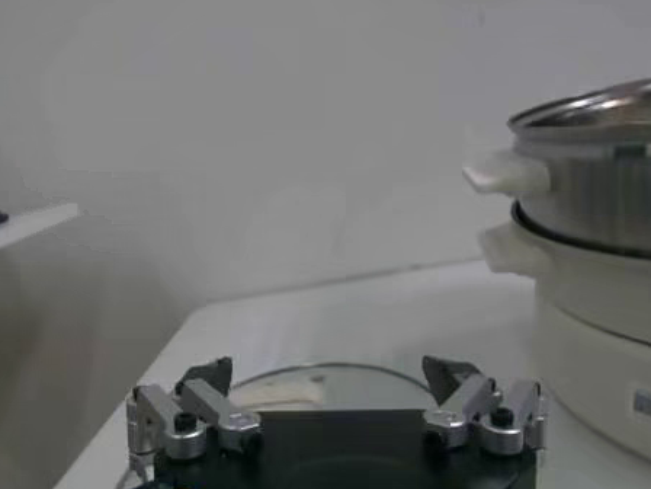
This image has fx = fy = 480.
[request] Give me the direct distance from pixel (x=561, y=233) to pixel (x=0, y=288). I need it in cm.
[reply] 86.7 centimeters
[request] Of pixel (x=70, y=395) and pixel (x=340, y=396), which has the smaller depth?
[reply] pixel (x=340, y=396)
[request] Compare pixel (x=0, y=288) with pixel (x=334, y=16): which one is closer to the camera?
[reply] pixel (x=334, y=16)
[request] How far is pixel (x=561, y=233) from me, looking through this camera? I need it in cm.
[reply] 31.9 centimeters
